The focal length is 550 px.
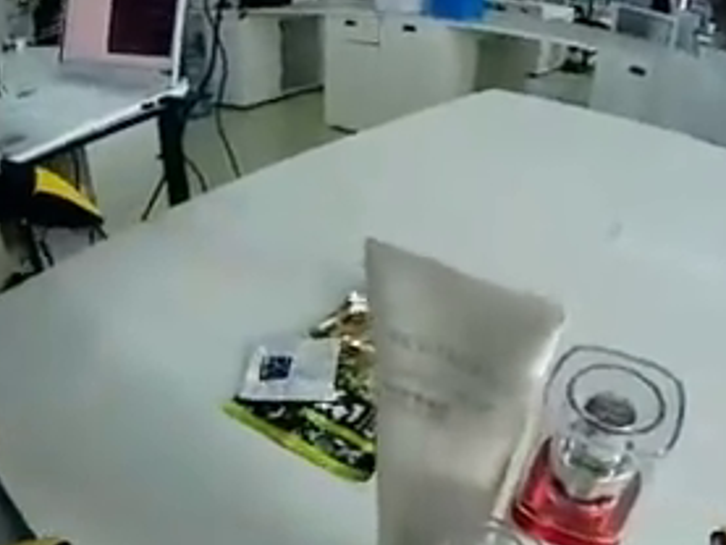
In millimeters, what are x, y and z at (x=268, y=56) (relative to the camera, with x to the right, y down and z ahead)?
(-643, -1453, 3488)

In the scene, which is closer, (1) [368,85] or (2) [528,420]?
(2) [528,420]

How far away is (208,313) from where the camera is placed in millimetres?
446

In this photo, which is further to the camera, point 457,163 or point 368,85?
point 368,85

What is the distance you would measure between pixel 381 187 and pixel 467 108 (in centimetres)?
43.7

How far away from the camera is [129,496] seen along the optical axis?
0.287m

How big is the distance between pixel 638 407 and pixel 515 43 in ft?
11.143

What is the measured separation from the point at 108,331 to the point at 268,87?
3.443m

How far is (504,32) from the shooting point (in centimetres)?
238.2

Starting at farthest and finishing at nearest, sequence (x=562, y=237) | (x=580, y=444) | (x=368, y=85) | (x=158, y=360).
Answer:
(x=368, y=85)
(x=562, y=237)
(x=158, y=360)
(x=580, y=444)

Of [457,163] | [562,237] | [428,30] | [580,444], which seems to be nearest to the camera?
[580,444]

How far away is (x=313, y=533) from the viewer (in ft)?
0.887

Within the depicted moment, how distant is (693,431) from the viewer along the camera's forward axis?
0.317m

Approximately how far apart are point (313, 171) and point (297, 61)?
3.243 m

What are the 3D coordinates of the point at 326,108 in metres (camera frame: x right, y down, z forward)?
(-0.222, -0.968, 3.168)

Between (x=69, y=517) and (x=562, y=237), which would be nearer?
(x=69, y=517)

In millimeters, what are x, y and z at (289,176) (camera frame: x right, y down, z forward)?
(-94, -122, 696)

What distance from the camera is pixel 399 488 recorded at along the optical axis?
0.592 ft

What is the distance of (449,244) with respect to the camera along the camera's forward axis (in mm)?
539

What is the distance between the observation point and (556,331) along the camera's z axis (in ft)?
0.430

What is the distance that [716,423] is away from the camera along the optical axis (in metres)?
0.319

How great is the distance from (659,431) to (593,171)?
0.692 m

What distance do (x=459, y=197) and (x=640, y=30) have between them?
9.701 feet
